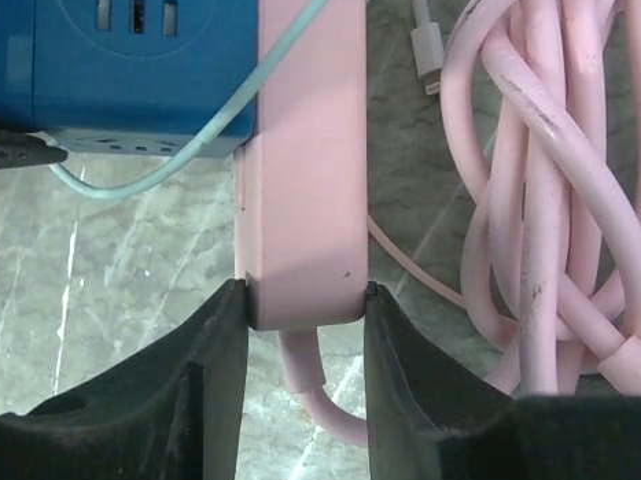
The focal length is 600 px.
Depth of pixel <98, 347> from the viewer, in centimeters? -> 24.4 cm
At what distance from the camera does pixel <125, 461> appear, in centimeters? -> 6.3 cm
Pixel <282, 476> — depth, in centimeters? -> 20.3 cm
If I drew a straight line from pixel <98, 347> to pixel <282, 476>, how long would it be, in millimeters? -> 95 mm
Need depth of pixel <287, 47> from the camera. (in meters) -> 0.128 m
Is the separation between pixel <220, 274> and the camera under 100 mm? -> no
